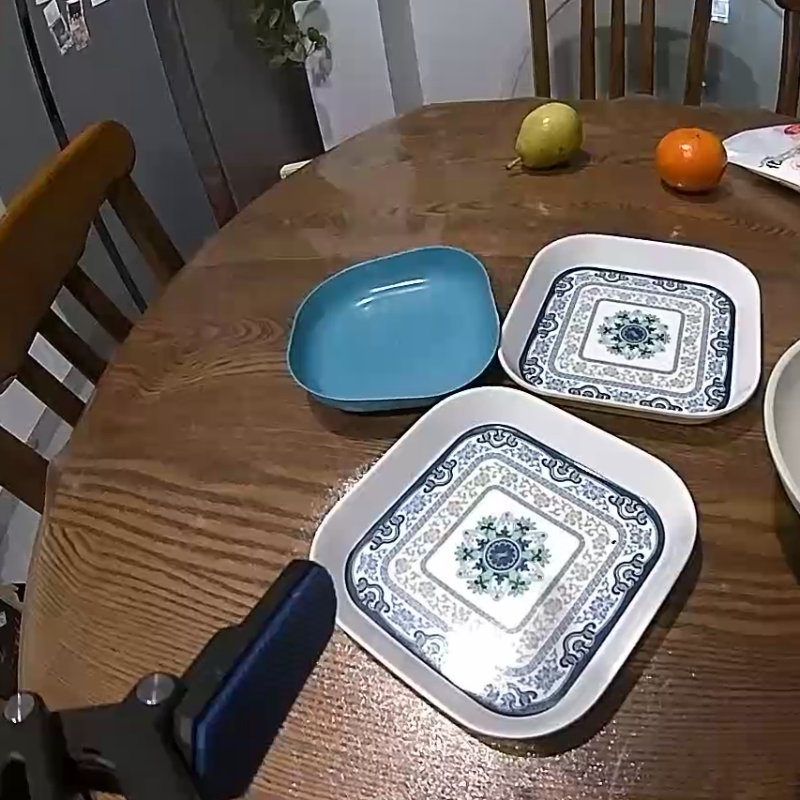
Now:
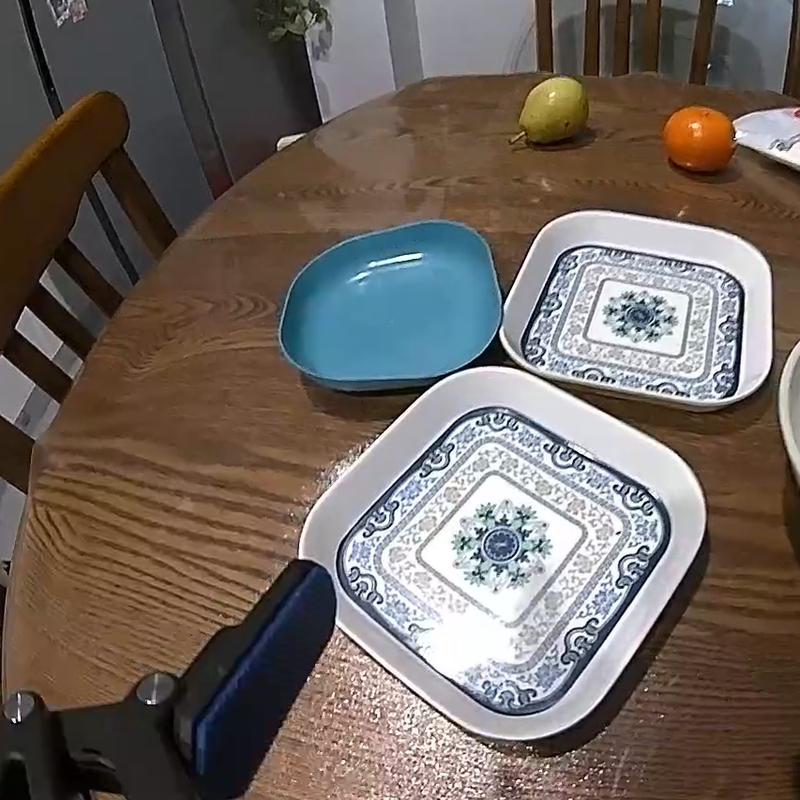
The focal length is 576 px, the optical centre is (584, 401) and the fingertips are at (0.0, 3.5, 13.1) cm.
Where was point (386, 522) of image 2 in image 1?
[392, 535]
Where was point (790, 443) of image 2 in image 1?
[775, 452]
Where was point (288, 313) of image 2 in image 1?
[295, 337]
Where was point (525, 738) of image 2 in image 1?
[526, 737]
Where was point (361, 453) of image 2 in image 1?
[367, 470]
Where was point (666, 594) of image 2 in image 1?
[659, 599]
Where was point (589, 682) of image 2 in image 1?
[587, 683]
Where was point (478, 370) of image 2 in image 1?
[479, 390]
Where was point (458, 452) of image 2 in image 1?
[460, 468]
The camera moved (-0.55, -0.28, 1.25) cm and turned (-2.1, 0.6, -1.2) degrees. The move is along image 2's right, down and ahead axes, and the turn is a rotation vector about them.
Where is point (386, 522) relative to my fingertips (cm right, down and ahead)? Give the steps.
In image 1: (392, 535)
Lens distortion: too large to triangulate
Depth ≈ 25.1 cm
Right of the camera ≈ -9.1 cm
Down from the camera ≈ 5.6 cm
Offset = (right, down, depth) - fingertips = (-9.1, 5.6, 25.1) - (0.0, 3.5, 13.1) = (-9.1, 2.1, 12.0) cm
Is that point where the fingertips would close? no
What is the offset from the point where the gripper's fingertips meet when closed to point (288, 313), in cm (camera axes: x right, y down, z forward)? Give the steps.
In image 1: (295, 337)
Lens distortion: too large to triangulate
Depth ≈ 30.8 cm
Right of the camera ≈ -17.6 cm
Down from the camera ≈ -5.2 cm
Offset = (right, down, depth) - fingertips = (-17.6, -5.2, 30.8) - (0.0, 3.5, 13.1) = (-17.6, -8.7, 17.7) cm
Is that point where the fingertips would close? no
